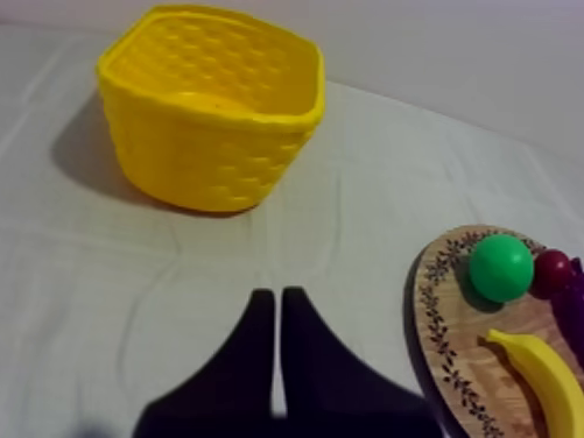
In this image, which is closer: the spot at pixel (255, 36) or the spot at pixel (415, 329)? The spot at pixel (415, 329)
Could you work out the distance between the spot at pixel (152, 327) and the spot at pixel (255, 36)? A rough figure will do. Approx. 35 cm
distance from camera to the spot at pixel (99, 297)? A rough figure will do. Approx. 31 cm
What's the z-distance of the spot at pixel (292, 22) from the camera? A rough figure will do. Approx. 65 cm
